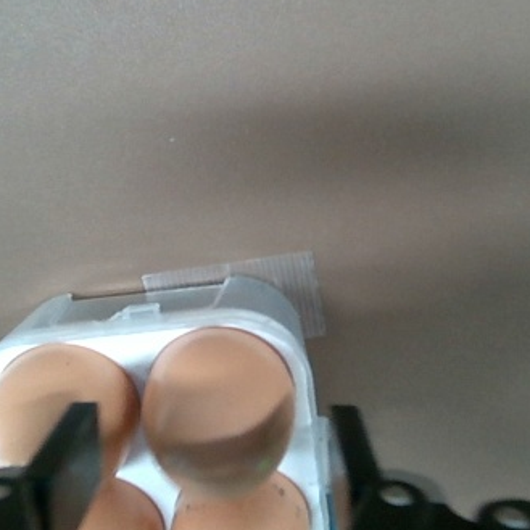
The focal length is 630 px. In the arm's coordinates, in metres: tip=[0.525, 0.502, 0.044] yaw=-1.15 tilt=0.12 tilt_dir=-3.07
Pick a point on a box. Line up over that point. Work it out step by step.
Box: pixel (47, 334)
Going straight down, the gripper lands at: (217, 435)
Error right in the image ≈ -0.051 m
Error up in the image ≈ 0.019 m
Image right, in the arm's axes = (cos(yaw), sin(yaw)) = (cos(-1.15), sin(-1.15)) = (0.408, -0.913)
Image up, in the arm's axes = (-sin(yaw), cos(yaw)) = (0.913, 0.408)
Move = error right × image right + error up × image up = -0.051 × (0.408, -0.913) + 0.019 × (0.913, 0.408) = (-0.003, 0.054) m
Goal = tip + move = (0.525, 0.502) + (-0.003, 0.054) = (0.522, 0.556) m
Length of the move = √((-0.003)² + 0.054²) = 0.054 m
Already lined up (within 0.02 m)? 0.054 ≥ 0.02, so no
